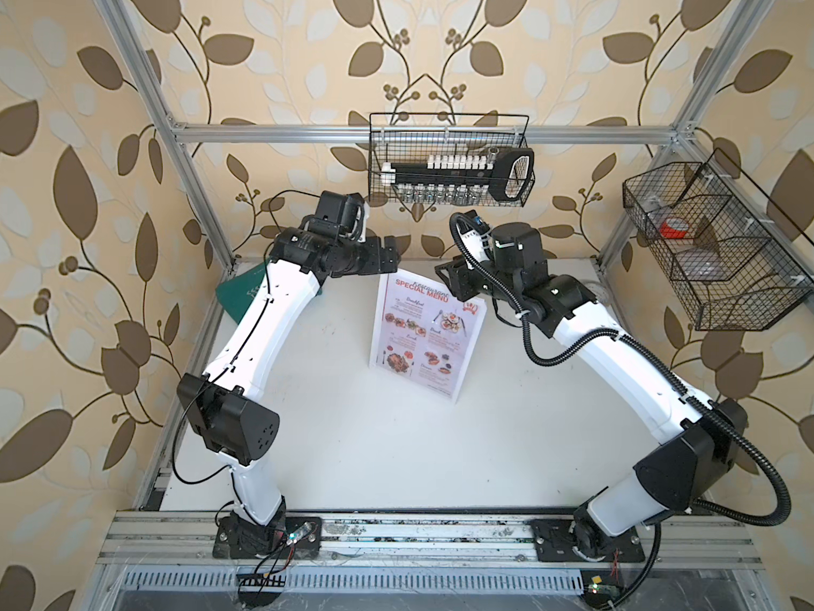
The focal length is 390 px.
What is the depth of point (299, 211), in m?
1.134
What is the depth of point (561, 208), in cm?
111.6
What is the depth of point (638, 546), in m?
0.745
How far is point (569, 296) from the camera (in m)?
0.541
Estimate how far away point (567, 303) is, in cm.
53.4
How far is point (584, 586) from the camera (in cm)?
71.4
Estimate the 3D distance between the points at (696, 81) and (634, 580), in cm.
100.9
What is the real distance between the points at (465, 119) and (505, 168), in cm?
17.8
